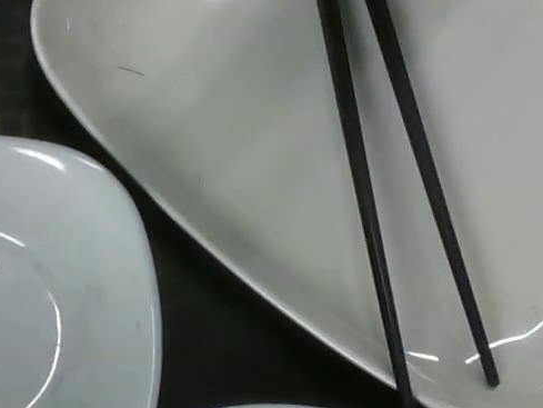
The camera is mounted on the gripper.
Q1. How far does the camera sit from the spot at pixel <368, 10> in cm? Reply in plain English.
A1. It's 39.6 centimetres away.

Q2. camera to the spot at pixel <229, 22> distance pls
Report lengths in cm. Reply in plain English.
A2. Depth: 38.0 centimetres.

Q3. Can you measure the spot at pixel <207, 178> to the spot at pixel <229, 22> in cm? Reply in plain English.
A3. approx 6.2 centimetres

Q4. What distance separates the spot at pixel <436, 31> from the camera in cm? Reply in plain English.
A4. About 40.1 centimetres.

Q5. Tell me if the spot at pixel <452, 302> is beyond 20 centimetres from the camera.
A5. yes

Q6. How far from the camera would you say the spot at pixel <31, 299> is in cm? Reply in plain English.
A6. I'd say 32.7 centimetres.

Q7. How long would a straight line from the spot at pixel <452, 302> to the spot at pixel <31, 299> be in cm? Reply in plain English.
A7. About 14.8 centimetres, straight-line.

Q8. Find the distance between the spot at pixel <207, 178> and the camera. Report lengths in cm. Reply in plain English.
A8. Looks like 35.9 centimetres.

